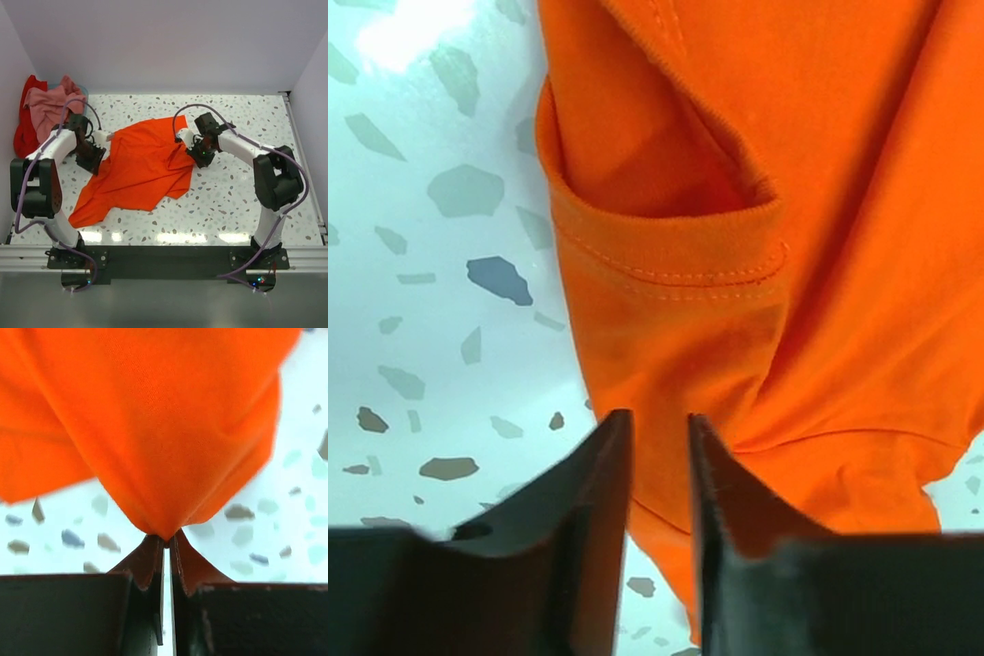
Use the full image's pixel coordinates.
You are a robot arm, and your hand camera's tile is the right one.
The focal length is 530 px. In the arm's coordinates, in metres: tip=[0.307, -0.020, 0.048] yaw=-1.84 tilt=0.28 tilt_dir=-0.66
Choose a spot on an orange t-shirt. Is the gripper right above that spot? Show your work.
Orange t-shirt: pixel (857, 233)
Spot straight below the gripper: (653, 376)
Gap right in the image: about 0.064 m
Gap up in the image: about 0.037 m
Image right, in the arm's axes = (cos(yaw), sin(yaw)) = (cos(-1.84), sin(-1.84)) = (-0.266, -0.964)
Image up, in the arm's axes = (-sin(yaw), cos(yaw)) = (0.964, -0.266)
Move = gap right * image right + gap up * image up = 0.064 * (-0.266, -0.964) + 0.037 * (0.964, -0.266) = (0.019, -0.072) m
Target = tip + move = (0.307, -0.020) + (0.019, -0.072) = (0.326, -0.092) m
Length of the move = sqrt(0.019^2 + (-0.072)^2) = 0.074 m
Lined up (within 0.02 m)? 0.074 >= 0.02, so no
